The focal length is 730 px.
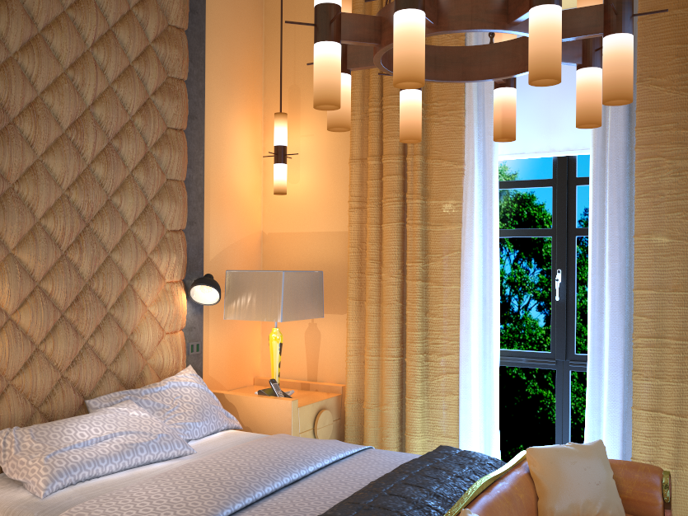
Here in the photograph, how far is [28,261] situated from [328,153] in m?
2.18

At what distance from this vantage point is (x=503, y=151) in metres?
4.55

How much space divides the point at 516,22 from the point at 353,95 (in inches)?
97.5

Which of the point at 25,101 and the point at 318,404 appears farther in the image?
the point at 318,404

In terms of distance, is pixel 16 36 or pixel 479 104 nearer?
pixel 16 36

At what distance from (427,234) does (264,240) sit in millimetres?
1282

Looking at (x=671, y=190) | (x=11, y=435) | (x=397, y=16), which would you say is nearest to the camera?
(x=397, y=16)

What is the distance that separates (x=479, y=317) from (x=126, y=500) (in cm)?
232

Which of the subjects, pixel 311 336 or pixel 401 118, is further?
pixel 311 336

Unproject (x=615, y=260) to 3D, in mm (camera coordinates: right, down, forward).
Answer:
(1423, 16, 3863)

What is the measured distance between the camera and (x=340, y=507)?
2.56m

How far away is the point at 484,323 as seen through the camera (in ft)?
14.0

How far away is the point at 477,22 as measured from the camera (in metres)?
2.15

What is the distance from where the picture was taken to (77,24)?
3.58 meters

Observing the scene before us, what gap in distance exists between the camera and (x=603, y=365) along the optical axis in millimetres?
3962

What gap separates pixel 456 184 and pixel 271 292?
125 cm

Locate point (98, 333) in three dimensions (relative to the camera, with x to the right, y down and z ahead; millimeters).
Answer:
(-1246, 383, 3678)

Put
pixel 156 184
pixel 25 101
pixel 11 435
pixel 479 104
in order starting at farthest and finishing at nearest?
pixel 479 104 → pixel 156 184 → pixel 25 101 → pixel 11 435

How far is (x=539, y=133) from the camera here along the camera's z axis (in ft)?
14.6

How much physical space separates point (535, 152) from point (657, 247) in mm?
992

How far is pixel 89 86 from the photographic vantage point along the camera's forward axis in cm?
362

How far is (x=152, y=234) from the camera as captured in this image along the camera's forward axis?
158 inches

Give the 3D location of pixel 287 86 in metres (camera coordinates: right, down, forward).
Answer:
(-0.39, -1.17, 5.03)
